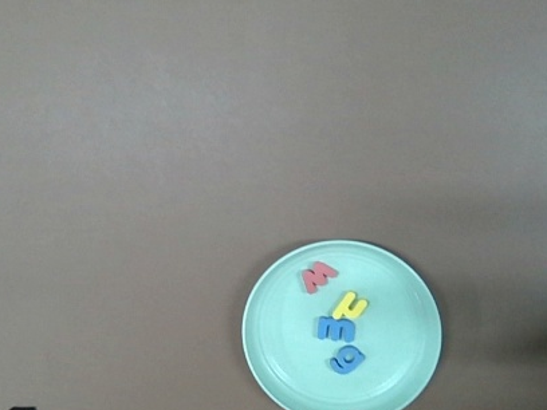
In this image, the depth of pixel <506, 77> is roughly 0.521 m.
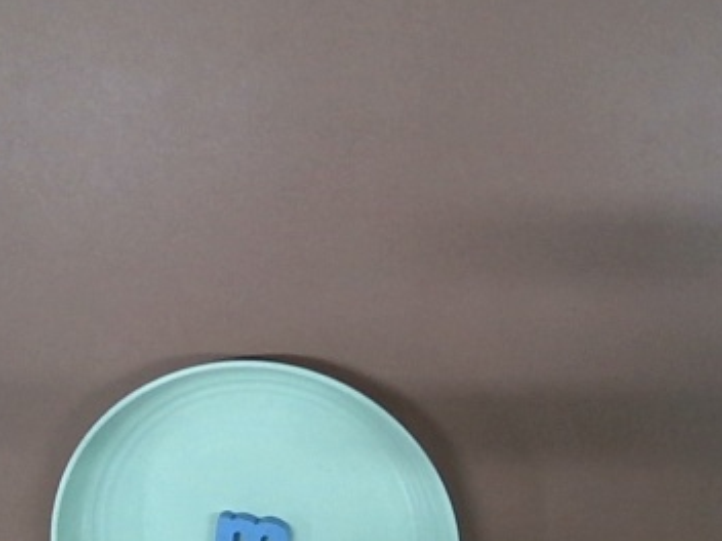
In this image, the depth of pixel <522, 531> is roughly 0.398 m.
